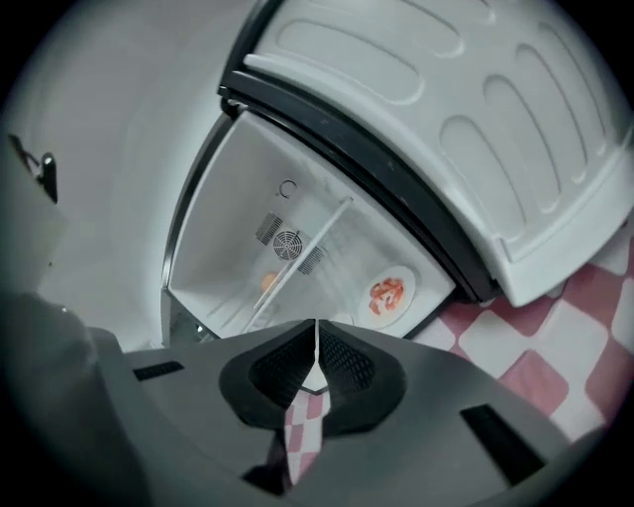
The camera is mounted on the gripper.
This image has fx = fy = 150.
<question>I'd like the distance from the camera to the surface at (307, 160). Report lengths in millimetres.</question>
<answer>174 millimetres, roughly.</answer>
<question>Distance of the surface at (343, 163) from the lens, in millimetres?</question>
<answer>Looks like 128 millimetres.</answer>
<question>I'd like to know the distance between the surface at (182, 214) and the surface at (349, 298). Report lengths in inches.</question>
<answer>About 17.9 inches, straight-line.</answer>
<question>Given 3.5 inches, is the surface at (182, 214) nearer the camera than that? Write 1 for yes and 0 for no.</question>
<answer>0</answer>
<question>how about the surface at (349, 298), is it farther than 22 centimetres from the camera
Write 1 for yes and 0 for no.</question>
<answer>1</answer>
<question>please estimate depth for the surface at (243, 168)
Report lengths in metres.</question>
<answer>Estimated at 0.230 metres.</answer>
